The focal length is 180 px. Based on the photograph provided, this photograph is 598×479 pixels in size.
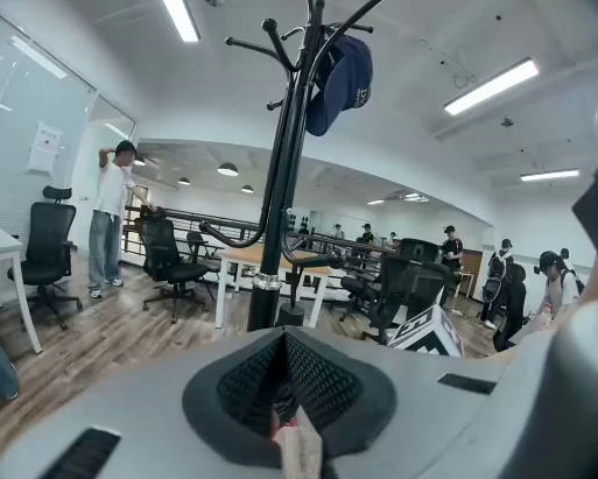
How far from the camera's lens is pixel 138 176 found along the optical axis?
3718 mm

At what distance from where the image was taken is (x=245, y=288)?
2.518 meters

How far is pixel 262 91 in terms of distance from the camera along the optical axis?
214.7cm

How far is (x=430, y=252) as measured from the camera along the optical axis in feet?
3.753

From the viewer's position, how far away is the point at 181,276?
1.485 metres

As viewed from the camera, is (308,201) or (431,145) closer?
(431,145)

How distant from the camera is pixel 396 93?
2.084m

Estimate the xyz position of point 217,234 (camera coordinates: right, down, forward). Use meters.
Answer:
(-0.145, -0.008, 0.294)

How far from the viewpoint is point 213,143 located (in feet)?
7.882

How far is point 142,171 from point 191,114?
9.803 feet

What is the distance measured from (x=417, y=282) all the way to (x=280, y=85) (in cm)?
301.7

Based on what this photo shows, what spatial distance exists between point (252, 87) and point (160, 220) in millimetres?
2318

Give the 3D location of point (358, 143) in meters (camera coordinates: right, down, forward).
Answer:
(0.998, -1.579, 2.638)

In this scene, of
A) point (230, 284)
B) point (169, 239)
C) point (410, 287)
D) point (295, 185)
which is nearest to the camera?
point (295, 185)

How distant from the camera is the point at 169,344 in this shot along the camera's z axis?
108.3cm

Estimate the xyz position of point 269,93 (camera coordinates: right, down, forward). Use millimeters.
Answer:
(-413, -2207, 2173)

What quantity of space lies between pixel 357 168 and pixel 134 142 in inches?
147.79

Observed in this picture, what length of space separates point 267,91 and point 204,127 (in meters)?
1.126

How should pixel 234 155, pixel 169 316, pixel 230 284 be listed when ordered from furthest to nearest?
pixel 234 155
pixel 230 284
pixel 169 316

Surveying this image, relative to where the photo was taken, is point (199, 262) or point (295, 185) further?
point (199, 262)

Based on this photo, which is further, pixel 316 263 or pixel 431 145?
pixel 431 145

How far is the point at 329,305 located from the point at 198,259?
202.3cm

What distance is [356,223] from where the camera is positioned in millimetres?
4383
